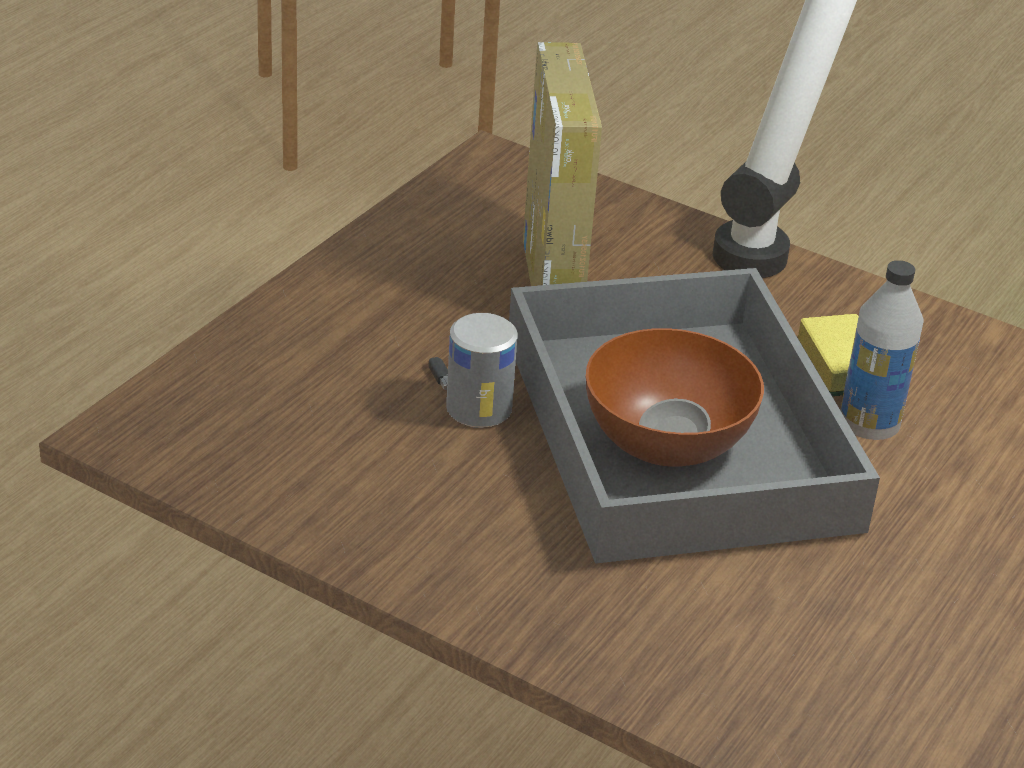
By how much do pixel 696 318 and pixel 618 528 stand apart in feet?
1.453

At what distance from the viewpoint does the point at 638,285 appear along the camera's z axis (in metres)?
2.345

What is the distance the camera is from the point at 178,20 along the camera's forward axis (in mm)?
4301

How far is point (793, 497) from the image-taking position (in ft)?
6.763

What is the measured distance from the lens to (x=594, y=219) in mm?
2594

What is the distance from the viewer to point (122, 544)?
2936 millimetres

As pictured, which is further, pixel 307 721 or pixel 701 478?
pixel 307 721

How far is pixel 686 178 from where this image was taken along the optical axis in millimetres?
3887

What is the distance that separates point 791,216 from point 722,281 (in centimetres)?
146.6

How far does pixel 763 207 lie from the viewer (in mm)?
2439

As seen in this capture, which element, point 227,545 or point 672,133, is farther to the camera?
point 672,133

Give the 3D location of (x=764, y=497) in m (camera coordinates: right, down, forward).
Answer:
(0.259, 0.116, 2.052)

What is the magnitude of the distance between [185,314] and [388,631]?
1541mm

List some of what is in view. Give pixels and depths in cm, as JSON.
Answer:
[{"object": "plug", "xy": [439, 371], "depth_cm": 228.4}, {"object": "can", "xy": [481, 370], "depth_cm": 217.2}]

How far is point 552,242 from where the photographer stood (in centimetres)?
230.7

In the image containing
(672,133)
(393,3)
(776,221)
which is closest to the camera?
(776,221)

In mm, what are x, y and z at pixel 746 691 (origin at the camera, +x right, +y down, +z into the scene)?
(225, 295, 1917)

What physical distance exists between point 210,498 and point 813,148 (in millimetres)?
2204
